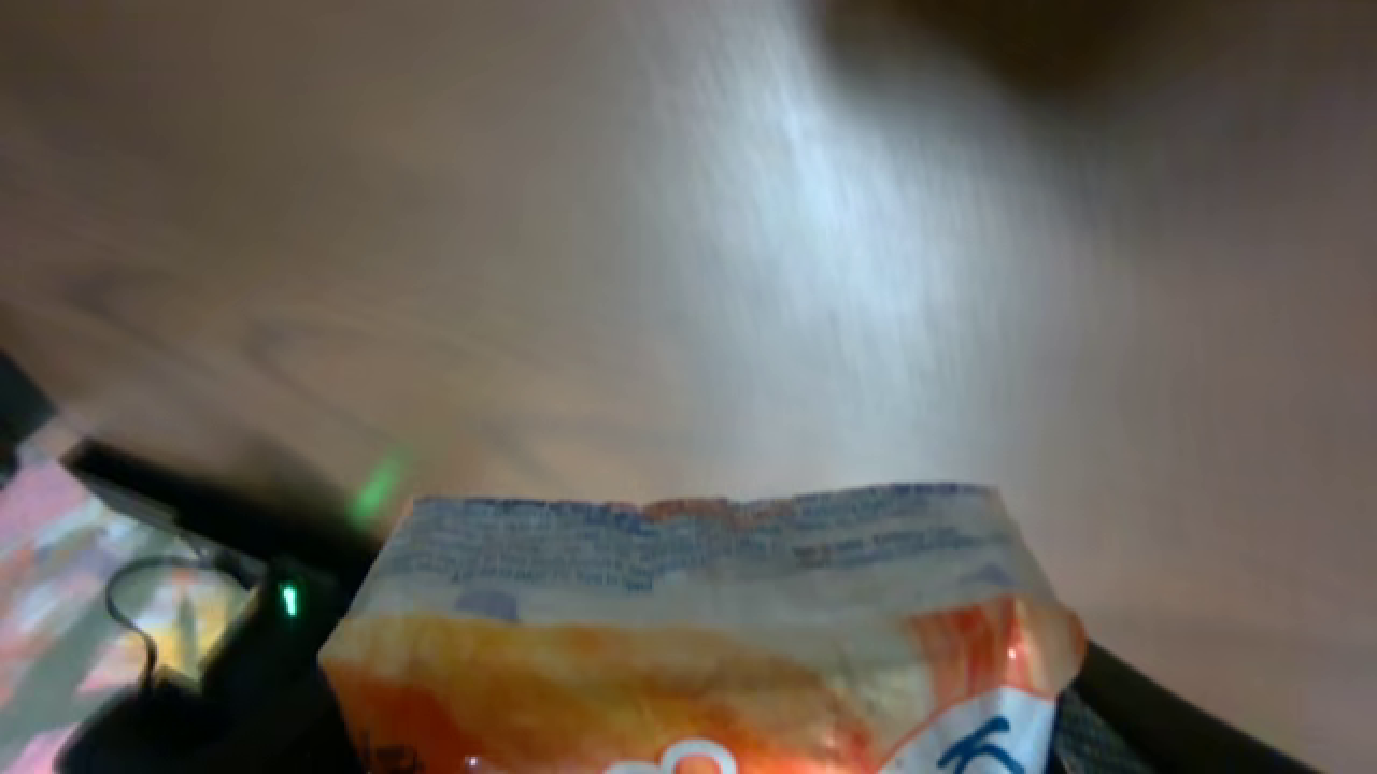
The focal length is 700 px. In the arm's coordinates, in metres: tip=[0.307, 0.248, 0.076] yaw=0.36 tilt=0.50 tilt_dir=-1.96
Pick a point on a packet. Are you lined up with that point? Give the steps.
Packet: pixel (711, 626)
Going straight down, the gripper lands at: (827, 275)
Error right in the picture ≈ 0.007 m (measured in the arm's xy plane; from this camera angle, the point appears left of the landing spot)
Error up in the picture ≈ 0.034 m (measured in the arm's xy plane; from this camera angle, the point appears below the landing spot)
Picture right, in the arm's axes = (cos(yaw), sin(yaw)) = (cos(0.36), sin(0.36)) = (0.936, 0.352)
Picture up, in the arm's axes = (-sin(yaw), cos(yaw)) = (-0.352, 0.936)
Move = error right × picture right + error up × picture up = 0.007 × (0.936, 0.352) + 0.034 × (-0.352, 0.936) = (-0.005, 0.034) m
New position = tip + move = (0.307, 0.248) + (-0.005, 0.034) = (0.302, 0.282) m
Length of the move = √((-0.005)² + 0.034²) = 0.034 m
Lined up (within 0.02 m)? 0.034 ≥ 0.02, so no
